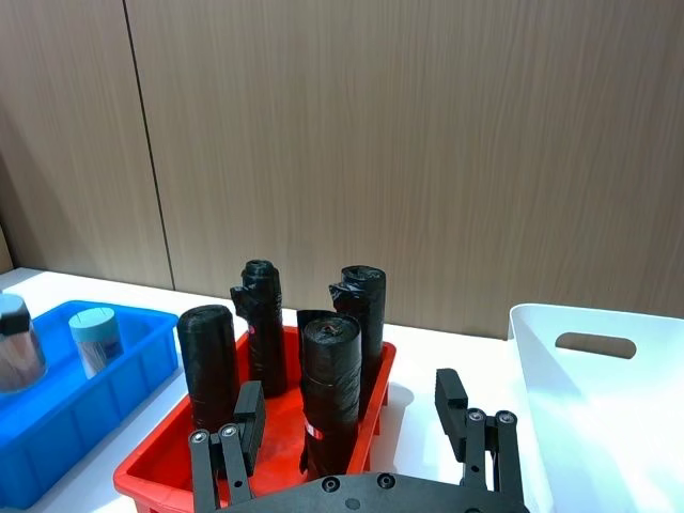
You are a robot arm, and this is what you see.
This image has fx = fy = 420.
<question>I need to know which is nearer the camera, the spot at [47, 123] or the spot at [180, 383]. Tell me briefly.</question>
<answer>Looks like the spot at [180, 383].</answer>
<question>dist the spot at [317, 407] to the spot at [326, 301]? No need to be exact. Tell me briefly.</question>
<answer>They're about 35 cm apart.</answer>
<question>Is the spot at [352, 158] nearer than 100 cm to the camera or not? (Y/N)</question>
<answer>Y</answer>
<question>How much larger is the depth of the spot at [326, 301] than that of the spot at [317, 407]? No need to be exact. Tell me briefly.</question>
<answer>35 cm, approximately.</answer>
<question>Estimate the depth separation of the spot at [438, 282] relative to the spot at [397, 45]. No need to be exact. Tell me briefly.</question>
<answer>Approximately 9 cm.</answer>
<question>What's the length of the vector from the spot at [47, 123] to the spot at [352, 158]? No need to be exact. Tell me briefly.</question>
<answer>About 54 cm, straight-line.</answer>
